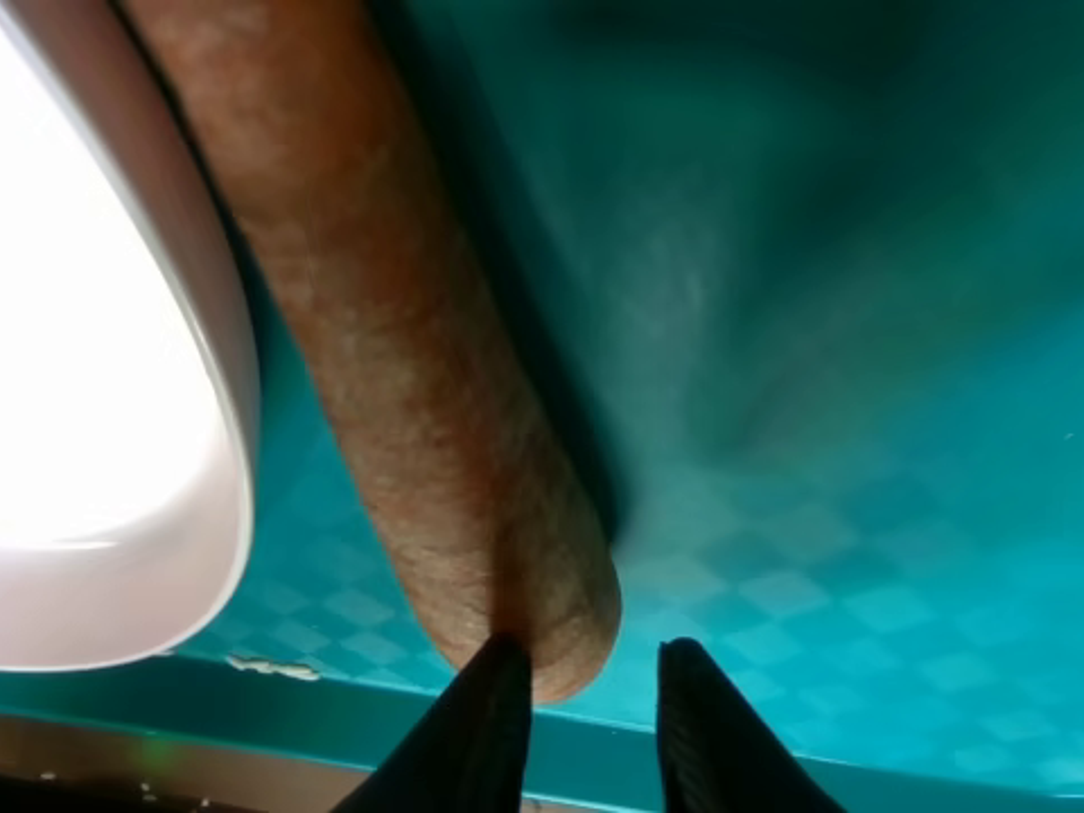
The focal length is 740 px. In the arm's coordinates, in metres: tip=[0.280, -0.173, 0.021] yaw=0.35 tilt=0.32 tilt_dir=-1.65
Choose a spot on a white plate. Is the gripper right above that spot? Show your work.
White plate: pixel (64, 362)
Where the gripper would land: (593, 645)
Error right in the image ~ -0.080 m
Error up in the image ~ 0.023 m
Image right, in the arm's axes = (cos(yaw), sin(yaw)) = (cos(0.35), sin(0.35)) = (0.939, 0.343)
Image up, in the arm's axes = (-sin(yaw), cos(yaw)) = (-0.343, 0.939)
Move = error right * image right + error up * image up = -0.080 * (0.939, 0.343) + 0.023 * (-0.343, 0.939) = (-0.083, -0.006) m
Goal = tip + move = (0.280, -0.173) + (-0.083, -0.006) = (0.197, -0.179) m
Distance to move = sqrt((-0.083)**2 + (-0.006)**2) = 0.083 m
Lined up (within 0.02 m)? 0.083 >= 0.02, so no
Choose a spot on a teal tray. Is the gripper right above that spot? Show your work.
Teal tray: pixel (902, 269)
Where the gripper would land: (593, 645)
Error right in the image ~ 0.030 m
Error up in the image ~ 0.048 m
Image right, in the arm's axes = (cos(yaw), sin(yaw)) = (cos(0.35), sin(0.35)) = (0.939, 0.343)
Image up, in the arm's axes = (-sin(yaw), cos(yaw)) = (-0.343, 0.939)
Move = error right * image right + error up * image up = 0.030 * (0.939, 0.343) + 0.048 * (-0.343, 0.939) = (0.012, 0.055) m
Goal = tip + move = (0.280, -0.173) + (0.012, 0.055) = (0.292, -0.118) m
Distance to move = sqrt(0.012**2 + 0.055**2) = 0.056 m
Lined up (within 0.02 m)? 0.056 >= 0.02, so no
